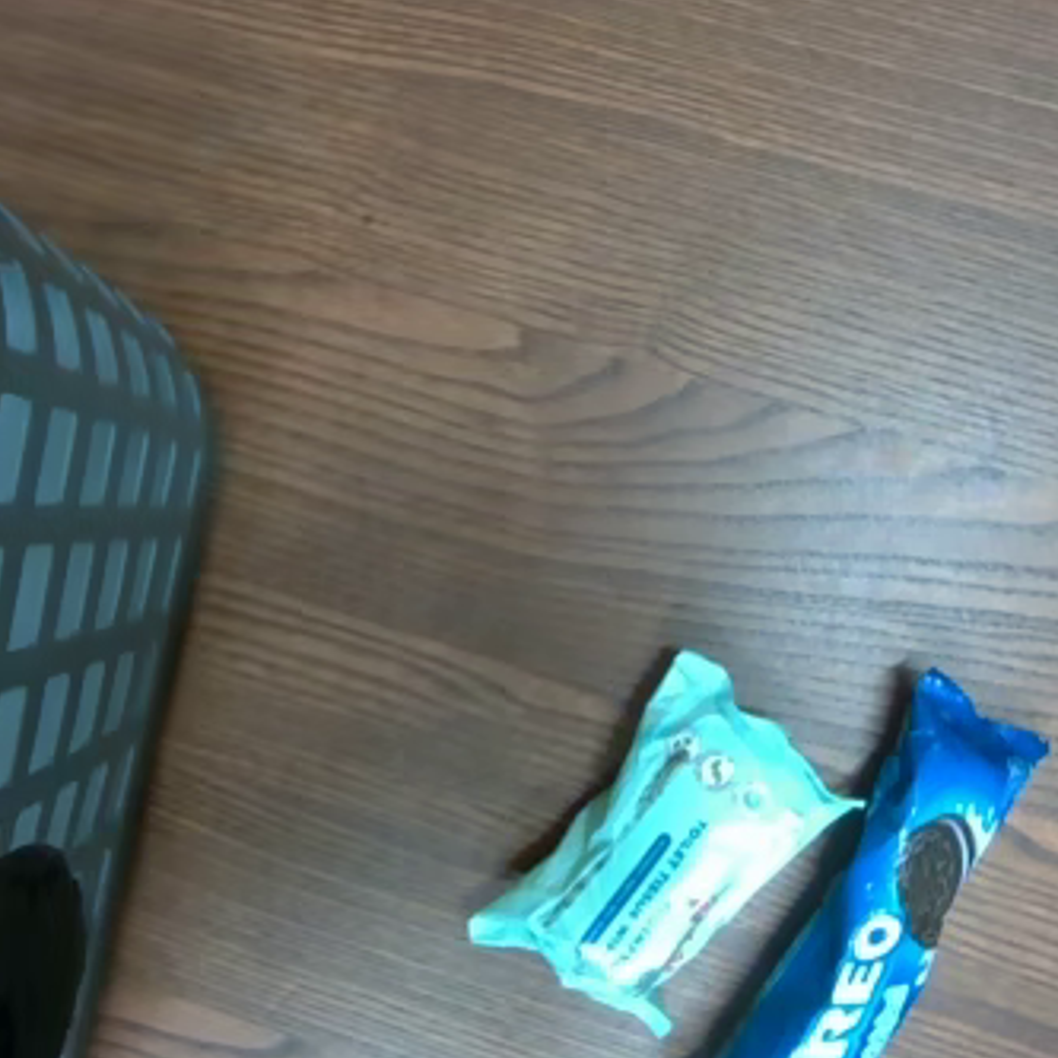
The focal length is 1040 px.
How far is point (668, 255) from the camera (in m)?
0.389
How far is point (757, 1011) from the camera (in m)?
0.370
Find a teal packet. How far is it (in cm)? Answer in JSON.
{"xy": [716, 805], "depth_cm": 35.7}
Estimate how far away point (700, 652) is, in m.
0.391
